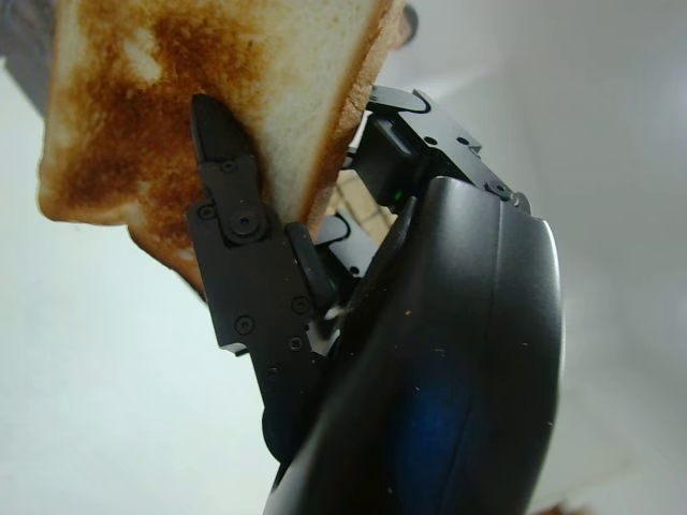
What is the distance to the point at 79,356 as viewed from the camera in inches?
13.33

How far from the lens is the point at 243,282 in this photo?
7.6 cm

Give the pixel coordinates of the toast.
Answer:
[202, 62]

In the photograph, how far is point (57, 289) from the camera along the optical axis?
1.138 feet

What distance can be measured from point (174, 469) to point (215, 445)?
84 mm

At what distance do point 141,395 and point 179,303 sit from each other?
0.558 feet

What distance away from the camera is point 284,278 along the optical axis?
3.02 inches

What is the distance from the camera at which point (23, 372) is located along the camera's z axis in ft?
0.919

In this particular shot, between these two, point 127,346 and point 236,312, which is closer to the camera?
point 236,312

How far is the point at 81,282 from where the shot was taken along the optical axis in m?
0.377

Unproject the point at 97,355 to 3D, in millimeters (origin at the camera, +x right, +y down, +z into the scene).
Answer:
(-263, 114, 356)

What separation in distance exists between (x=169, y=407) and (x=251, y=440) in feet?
0.625

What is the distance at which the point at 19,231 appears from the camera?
1.092ft

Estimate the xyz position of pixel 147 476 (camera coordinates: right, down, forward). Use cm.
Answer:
(-20.3, 24.3, 34.7)

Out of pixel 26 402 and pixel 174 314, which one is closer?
pixel 26 402

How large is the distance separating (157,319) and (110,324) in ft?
0.265

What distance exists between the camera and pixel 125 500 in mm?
313

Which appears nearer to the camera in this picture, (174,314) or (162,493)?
(162,493)
